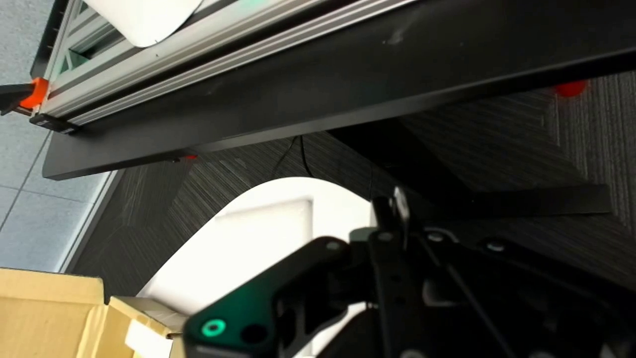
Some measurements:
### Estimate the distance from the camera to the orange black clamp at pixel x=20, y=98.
39.6 centimeters

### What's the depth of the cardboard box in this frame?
34.1 centimeters

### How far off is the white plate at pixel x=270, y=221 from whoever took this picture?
32.5 centimeters

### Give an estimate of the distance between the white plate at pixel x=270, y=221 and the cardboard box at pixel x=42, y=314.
23.3 centimeters

